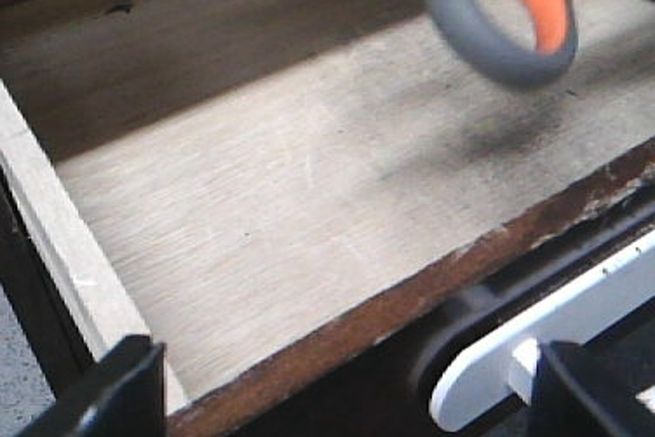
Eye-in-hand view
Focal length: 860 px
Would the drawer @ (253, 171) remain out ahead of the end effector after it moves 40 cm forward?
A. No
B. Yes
A.
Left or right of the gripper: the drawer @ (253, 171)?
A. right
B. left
B.
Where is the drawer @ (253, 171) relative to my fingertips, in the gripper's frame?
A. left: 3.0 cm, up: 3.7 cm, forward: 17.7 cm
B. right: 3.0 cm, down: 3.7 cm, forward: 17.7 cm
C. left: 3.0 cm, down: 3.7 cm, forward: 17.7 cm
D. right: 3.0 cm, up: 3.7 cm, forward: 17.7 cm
C.
